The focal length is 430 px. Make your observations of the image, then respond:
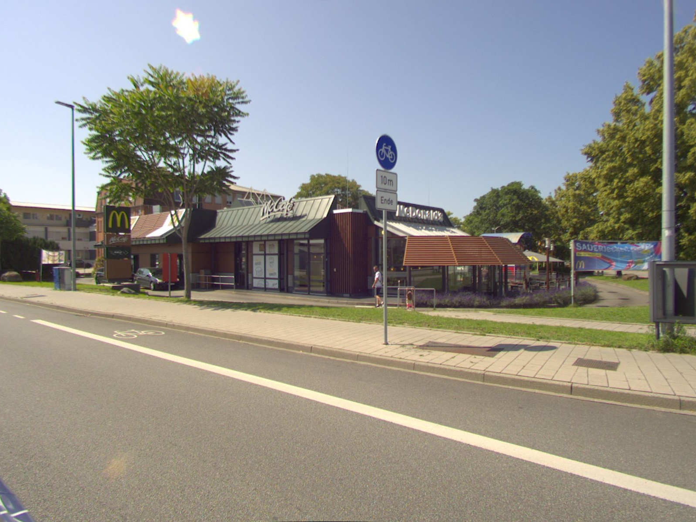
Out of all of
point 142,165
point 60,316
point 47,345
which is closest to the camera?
point 47,345

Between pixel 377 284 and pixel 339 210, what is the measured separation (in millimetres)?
8936

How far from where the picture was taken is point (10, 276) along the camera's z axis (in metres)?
33.1

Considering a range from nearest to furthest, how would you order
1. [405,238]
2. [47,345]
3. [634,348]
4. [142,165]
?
1. [634,348]
2. [47,345]
3. [142,165]
4. [405,238]

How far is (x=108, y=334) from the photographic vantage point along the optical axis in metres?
9.24

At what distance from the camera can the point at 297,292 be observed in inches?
967

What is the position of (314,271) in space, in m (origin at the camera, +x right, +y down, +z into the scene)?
(-1.85, 0.55, 23.93)

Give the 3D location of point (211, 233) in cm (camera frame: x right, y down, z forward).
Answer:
(-922, -182, 2887)

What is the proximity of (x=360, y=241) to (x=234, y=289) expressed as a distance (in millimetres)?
8798

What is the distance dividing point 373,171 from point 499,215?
46.6 meters

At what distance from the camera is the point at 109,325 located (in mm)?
10943

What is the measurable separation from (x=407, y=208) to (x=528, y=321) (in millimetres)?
15721

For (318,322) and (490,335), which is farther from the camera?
(318,322)

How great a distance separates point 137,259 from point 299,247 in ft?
55.6

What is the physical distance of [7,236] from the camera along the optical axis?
38747 millimetres

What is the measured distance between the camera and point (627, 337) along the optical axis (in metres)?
7.40

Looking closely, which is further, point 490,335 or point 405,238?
point 405,238

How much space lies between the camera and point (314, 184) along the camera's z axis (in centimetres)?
6591

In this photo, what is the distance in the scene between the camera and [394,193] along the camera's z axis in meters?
7.51

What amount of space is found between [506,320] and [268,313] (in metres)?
6.09

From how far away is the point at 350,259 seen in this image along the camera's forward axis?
74.1 feet

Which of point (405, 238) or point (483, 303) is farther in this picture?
point (405, 238)

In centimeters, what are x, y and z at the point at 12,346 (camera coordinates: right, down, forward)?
(-620, 154, 775)
